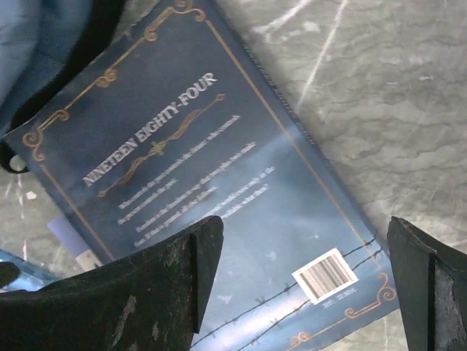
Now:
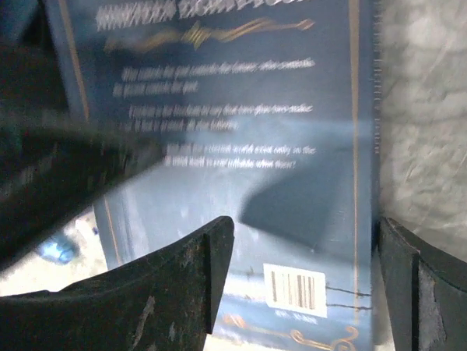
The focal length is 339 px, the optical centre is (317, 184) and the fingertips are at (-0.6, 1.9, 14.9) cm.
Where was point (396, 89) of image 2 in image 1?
[384, 148]
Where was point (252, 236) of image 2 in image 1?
[270, 257]
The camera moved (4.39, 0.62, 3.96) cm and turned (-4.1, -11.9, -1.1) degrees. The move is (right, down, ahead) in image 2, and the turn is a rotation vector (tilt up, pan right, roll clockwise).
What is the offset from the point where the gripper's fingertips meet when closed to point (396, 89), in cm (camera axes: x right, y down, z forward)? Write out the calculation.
Same point in image 1: (384, 148)
Lens distortion: small
Corrected for the turn = (384, 148) rotated by (4.1, 11.9, 1.1) degrees = (464, 122)
Shift in x = 464 - 396 = 68 px
Pixels from centre = 464 - 317 = 147 px
Depth = (focal length × move right - pixels from centre × move ahead) / shift = (339 × 4.39 - 147 × 3.96) / 68 = (1488.21 - 582.12) / 68 = 906.09 / 68 = 13.3 cm
Right of the camera = (x - centre x) × depth / focal length = (396 - 317) × 13.3 / 339 = 3.1 cm
Down from the camera = (y - centre y) × depth / focal length = (89 - 184) × 13.3 / 339 = -3.7 cm
Offset = (right, down, depth) - fingertips = (3.1, -3.7, 13.3) - (-0.6, 1.9, 14.9) = (3.7, -5.6, -1.6) cm
Would the fingertips close on that exact spot? no
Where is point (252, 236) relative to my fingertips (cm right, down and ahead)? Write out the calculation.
Same point in image 1: (270, 257)
Lens distortion: small
Corrected for the turn = (270, 257) rotated by (4.1, 11.9, 1.1) degrees = (340, 231)
Shift in x = 340 - 252 = 88 px
Pixels from centre = 340 - 317 = 23 px
Depth = (focal length × move right - pixels from centre × move ahead) / shift = (339 × 4.39 - 23 × 3.96) / 88 = (1488.21 - 91.08) / 88 = 1397.13 / 88 = 15.9 cm
Right of the camera = (x - centre x) × depth / focal length = (252 - 317) × 15.9 / 339 = -3.0 cm
Down from the camera = (y - centre y) × depth / focal length = (236 - 184) × 15.9 / 339 = 2.4 cm
Offset = (right, down, depth) - fingertips = (-3.0, 2.4, 15.9) - (-0.6, 1.9, 14.9) = (-2.4, 0.5, 1.0) cm
Would the fingertips close on that exact spot? maybe
